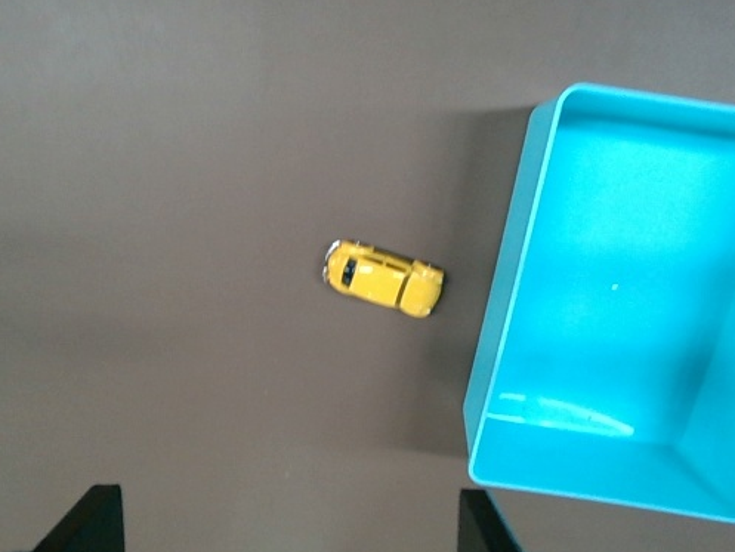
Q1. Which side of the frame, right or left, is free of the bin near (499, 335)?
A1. Left.

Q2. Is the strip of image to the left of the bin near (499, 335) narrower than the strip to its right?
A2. No.

